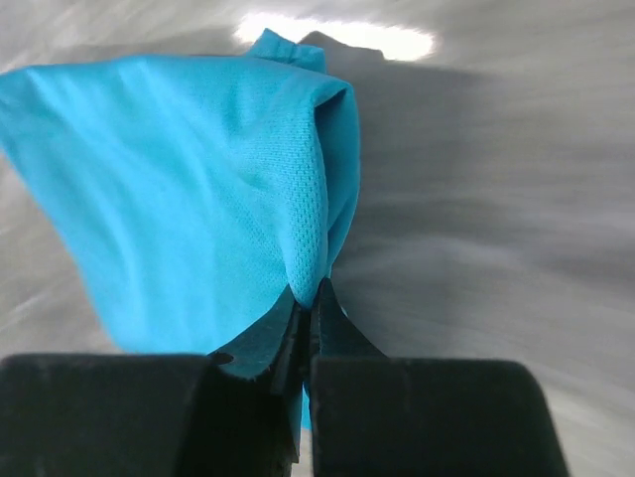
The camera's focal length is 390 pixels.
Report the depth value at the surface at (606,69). About 0.117 m
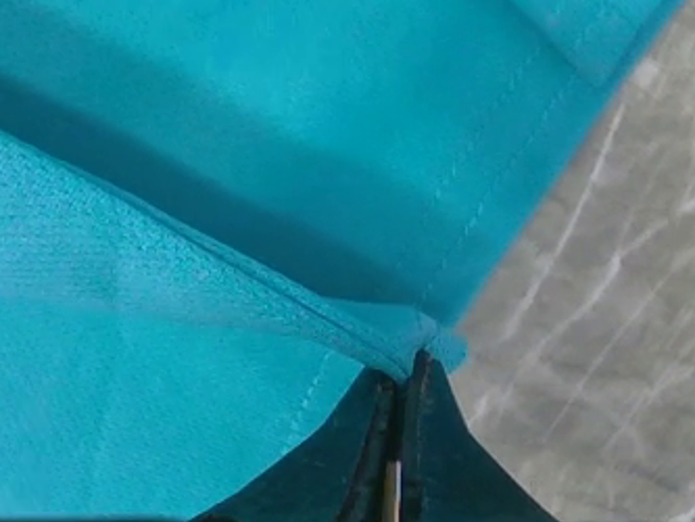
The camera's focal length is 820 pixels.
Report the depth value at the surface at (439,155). About 0.160 m
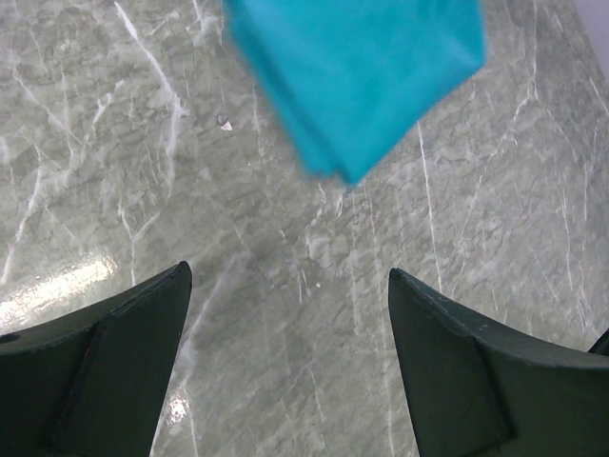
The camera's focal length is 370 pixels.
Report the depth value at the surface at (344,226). About 0.350 m
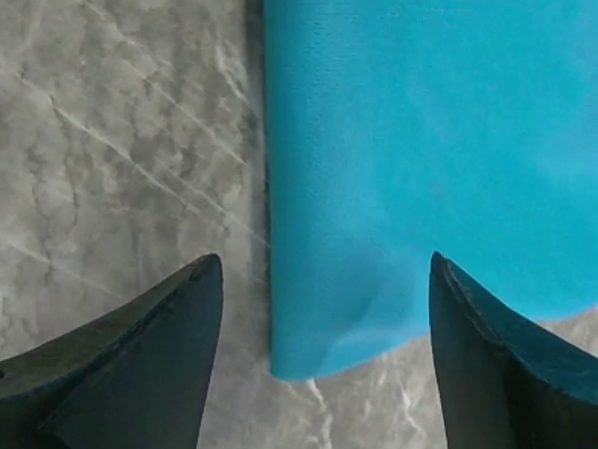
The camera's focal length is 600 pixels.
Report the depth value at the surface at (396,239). About 0.186 m
